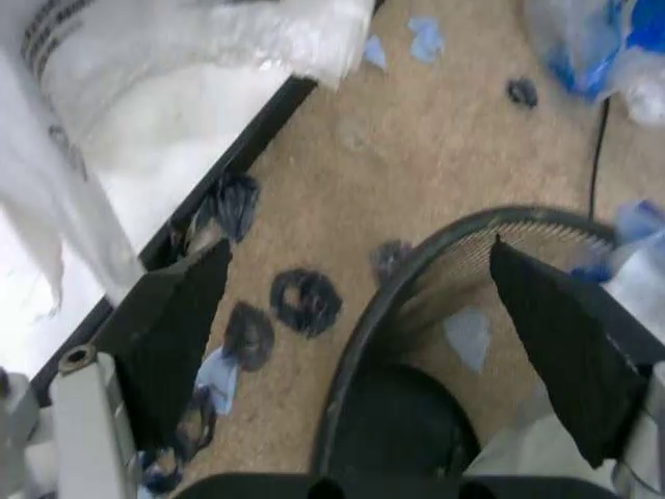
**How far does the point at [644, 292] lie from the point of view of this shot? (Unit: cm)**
15.0 centimetres

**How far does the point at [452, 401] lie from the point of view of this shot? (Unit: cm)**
39.7 centimetres

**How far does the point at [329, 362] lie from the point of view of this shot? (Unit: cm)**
39.9 centimetres

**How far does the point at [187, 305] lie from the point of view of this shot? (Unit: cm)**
9.5 centimetres

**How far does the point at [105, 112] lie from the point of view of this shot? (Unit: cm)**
23.4 centimetres

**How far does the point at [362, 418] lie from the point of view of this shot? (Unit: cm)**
37.9 centimetres

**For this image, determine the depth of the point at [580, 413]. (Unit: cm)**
8.6 centimetres

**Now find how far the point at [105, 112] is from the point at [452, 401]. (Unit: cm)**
40.0 centimetres

